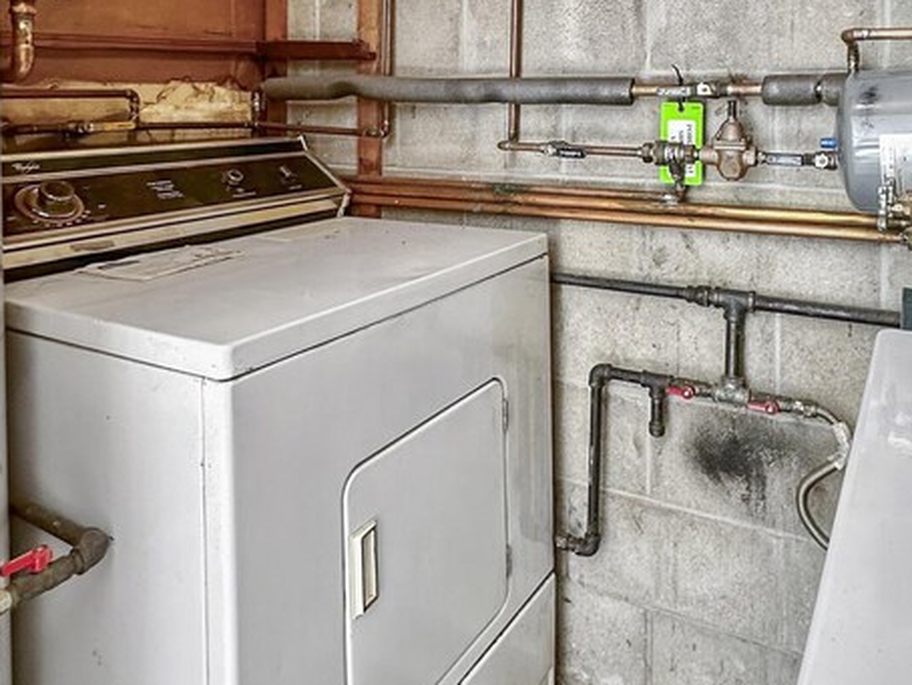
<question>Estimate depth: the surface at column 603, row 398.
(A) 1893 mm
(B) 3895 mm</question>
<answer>A</answer>
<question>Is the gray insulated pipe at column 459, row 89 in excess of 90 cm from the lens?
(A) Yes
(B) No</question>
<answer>A</answer>
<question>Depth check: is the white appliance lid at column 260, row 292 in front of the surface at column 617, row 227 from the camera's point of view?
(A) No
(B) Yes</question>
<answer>B</answer>
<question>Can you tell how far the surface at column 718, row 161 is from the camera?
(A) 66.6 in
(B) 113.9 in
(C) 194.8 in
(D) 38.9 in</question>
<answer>A</answer>
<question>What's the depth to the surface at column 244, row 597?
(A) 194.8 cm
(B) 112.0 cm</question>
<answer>B</answer>
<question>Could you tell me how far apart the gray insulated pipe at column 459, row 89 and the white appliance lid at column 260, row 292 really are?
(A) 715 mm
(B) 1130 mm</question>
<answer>A</answer>
